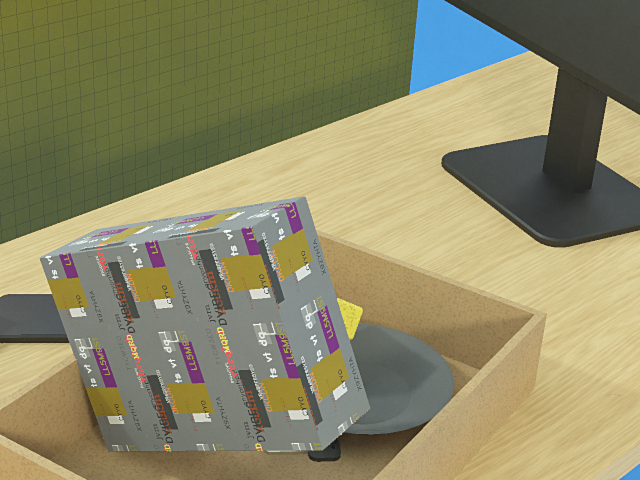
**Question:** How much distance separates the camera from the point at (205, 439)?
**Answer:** 89.5 cm.

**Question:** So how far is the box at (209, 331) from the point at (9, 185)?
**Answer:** 77.2 cm.

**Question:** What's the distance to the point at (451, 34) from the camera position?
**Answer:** 384.6 cm.

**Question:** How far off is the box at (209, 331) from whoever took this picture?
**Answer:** 85.5 cm.

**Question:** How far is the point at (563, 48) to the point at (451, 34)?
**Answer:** 256.3 cm.

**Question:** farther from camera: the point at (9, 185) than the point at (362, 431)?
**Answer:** Yes.

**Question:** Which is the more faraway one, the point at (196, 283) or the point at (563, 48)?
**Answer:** The point at (563, 48).

